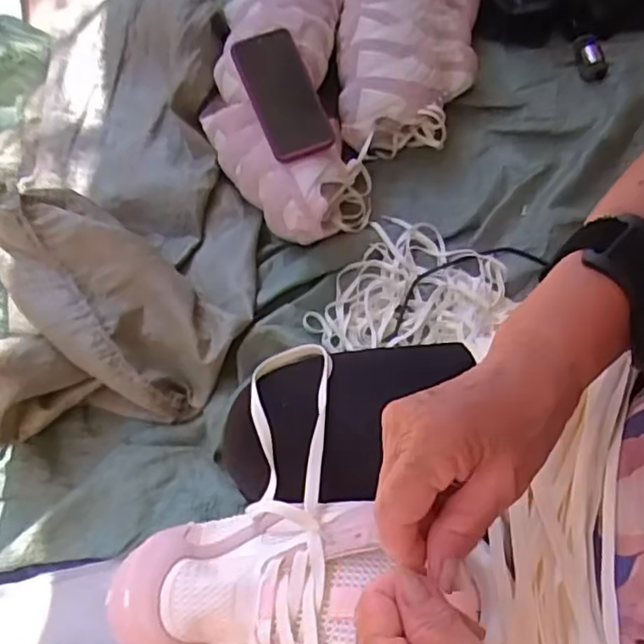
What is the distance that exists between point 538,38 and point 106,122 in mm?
698

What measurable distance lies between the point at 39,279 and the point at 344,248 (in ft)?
1.262

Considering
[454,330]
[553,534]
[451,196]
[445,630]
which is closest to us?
[445,630]

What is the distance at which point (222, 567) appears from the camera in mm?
363

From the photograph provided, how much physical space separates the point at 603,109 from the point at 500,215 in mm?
249

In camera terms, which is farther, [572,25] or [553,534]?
[572,25]

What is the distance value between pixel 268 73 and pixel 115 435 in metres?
0.512

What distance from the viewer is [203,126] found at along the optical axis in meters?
0.976

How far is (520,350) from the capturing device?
0.282 metres

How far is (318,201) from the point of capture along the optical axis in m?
0.866

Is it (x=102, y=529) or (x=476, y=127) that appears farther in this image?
(x=476, y=127)

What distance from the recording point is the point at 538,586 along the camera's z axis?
1.070ft

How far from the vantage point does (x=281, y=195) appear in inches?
35.51

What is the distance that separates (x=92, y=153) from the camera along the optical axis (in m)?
0.994

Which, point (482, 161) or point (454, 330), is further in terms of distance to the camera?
point (482, 161)

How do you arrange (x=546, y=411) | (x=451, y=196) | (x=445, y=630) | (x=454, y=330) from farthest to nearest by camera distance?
1. (x=451, y=196)
2. (x=454, y=330)
3. (x=546, y=411)
4. (x=445, y=630)

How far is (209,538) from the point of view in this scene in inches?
15.31

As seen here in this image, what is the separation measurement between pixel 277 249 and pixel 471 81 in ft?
1.340

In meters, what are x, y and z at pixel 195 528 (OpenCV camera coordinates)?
(-0.077, 0.127, 0.391)

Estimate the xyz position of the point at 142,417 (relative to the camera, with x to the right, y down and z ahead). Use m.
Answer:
(-0.233, 0.129, 0.872)

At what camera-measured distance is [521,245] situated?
90.1cm

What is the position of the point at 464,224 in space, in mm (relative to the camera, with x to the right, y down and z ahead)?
(209, -139, 939)

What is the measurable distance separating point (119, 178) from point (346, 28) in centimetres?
39.9
